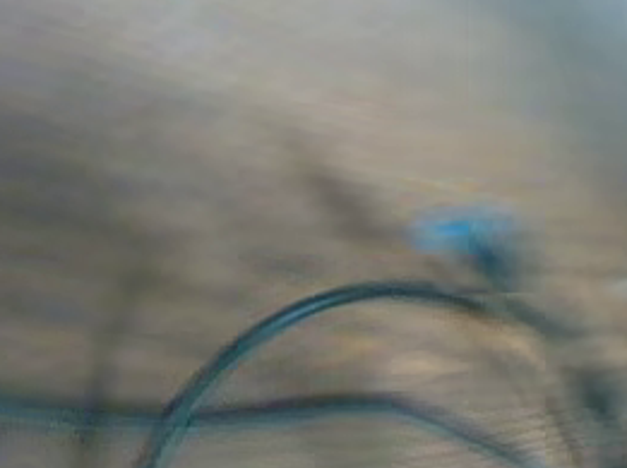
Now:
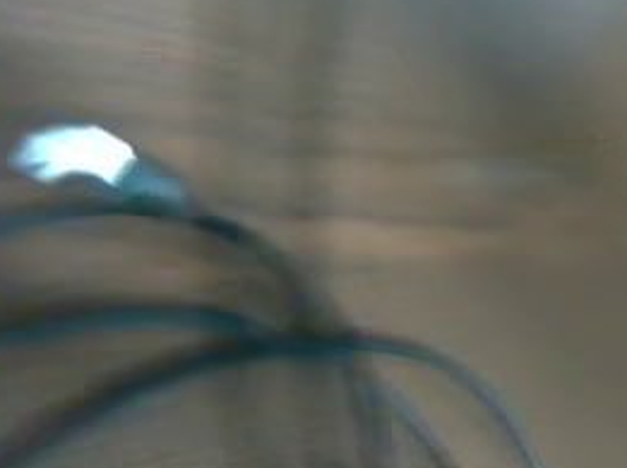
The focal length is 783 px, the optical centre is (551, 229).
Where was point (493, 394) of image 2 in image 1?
out of view
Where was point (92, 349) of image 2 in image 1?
[352, 420]
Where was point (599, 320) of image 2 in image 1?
out of view
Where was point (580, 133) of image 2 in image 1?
out of view
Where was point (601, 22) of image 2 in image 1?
out of view
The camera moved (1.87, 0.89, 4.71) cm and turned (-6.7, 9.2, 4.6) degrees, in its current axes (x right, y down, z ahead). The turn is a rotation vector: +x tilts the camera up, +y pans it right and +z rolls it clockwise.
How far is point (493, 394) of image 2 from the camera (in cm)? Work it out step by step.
Match in image 1: out of view, so can't triangulate
Depth by eye: about 31.6 cm
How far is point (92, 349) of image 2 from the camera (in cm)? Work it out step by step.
Match in image 1: (352, 420)
Lens distortion: small
With the camera's turn undone = (352, 420) rotated by (6.7, -9.2, -4.6) degrees = (231, 354)
Disparity in x = 231 - 92 = 139 px
Pixels from centre = 231 - 551 = -320 px
Depth = (focal length * move right - pixels from centre * move ahead) / disparity = (783 * 1.87 - (-320) * 4.71) / 139 = (1464.21 - (-1507.2)) / 139 = 2971.41 / 139 = 21.4 cm
